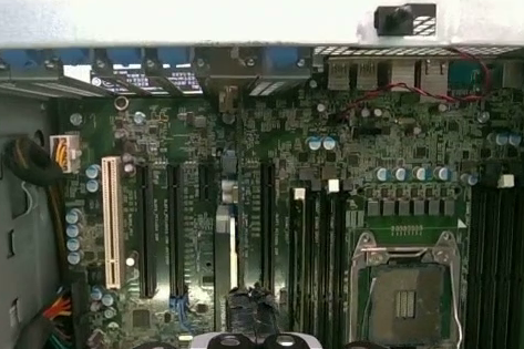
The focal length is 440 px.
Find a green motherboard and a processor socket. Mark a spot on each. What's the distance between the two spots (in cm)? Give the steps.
Green motherboard: pixel (318, 223), depth ≈ 29.3 cm
Processor socket: pixel (409, 297), depth ≈ 30.0 cm
Gap across the image ≈ 8.3 cm
Depth gap = 30.0 - 29.3 = 0.7 cm
Straight-line distance = √(gap across the image² + depth gap²) = √(8.3² + 0.7²) = 8.3 cm
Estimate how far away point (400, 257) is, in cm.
29.7
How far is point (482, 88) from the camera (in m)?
0.288
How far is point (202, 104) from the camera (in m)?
0.287
